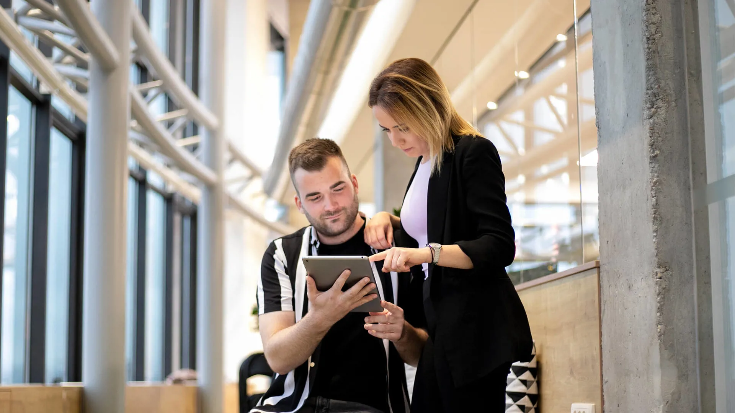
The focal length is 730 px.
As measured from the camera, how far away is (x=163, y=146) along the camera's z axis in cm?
739

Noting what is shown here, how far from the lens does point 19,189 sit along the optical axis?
20.1 ft

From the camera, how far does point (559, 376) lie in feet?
9.45

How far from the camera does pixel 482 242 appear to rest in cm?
195

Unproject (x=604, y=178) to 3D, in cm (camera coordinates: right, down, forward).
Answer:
(77, -9, 237)

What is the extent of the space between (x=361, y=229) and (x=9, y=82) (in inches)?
161

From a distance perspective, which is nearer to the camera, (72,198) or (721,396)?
(721,396)

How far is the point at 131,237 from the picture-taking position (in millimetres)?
9797

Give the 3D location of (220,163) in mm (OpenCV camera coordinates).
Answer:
(-1815, -531, 8984)

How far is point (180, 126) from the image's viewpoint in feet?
30.4

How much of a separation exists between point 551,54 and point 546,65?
73 mm

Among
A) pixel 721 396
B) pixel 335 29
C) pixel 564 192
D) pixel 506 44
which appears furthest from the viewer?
pixel 335 29

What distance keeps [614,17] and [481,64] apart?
8.15 ft

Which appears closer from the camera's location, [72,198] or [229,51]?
[72,198]

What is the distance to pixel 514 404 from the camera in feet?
10.4

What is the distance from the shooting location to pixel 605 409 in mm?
2346

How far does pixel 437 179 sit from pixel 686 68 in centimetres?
79

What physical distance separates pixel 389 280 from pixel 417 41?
3835 mm

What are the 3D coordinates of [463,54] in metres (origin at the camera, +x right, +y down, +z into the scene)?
(0.72, -1.14, 5.46)

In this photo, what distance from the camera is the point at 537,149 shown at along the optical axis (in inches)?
146

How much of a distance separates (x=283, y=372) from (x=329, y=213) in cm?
60

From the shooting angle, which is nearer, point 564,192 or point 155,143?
point 564,192

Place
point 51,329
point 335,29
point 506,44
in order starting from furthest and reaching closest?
1. point 51,329
2. point 335,29
3. point 506,44
